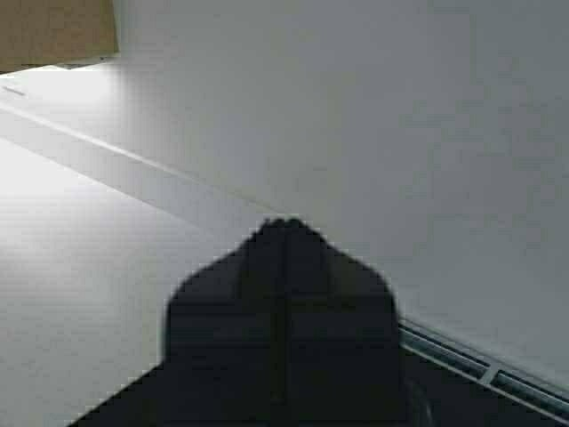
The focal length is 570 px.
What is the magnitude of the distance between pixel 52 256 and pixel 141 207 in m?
0.236

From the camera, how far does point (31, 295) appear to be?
90.4 centimetres

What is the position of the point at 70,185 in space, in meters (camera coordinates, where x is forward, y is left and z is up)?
(1.277, 0.536, 0.031)

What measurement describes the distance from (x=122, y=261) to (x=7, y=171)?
517mm

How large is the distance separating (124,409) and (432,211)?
48.7 centimetres

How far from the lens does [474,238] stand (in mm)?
798

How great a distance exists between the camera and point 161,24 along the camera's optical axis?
1.015 meters

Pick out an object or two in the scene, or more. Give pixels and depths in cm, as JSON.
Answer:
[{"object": "stove", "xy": [479, 365], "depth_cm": 82.7}]

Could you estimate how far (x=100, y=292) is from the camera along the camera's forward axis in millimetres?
924

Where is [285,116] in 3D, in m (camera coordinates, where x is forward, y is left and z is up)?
(0.920, 0.039, 0.134)

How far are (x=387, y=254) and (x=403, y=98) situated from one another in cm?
25.2

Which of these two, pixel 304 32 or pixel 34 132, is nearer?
pixel 304 32

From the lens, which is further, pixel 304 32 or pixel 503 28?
pixel 304 32

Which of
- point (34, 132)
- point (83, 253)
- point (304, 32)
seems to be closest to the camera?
point (304, 32)

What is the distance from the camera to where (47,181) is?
1.290 m

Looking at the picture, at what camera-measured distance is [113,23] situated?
1.081 metres

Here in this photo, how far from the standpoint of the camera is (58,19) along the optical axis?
977 millimetres

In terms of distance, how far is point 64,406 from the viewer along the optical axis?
70.6cm
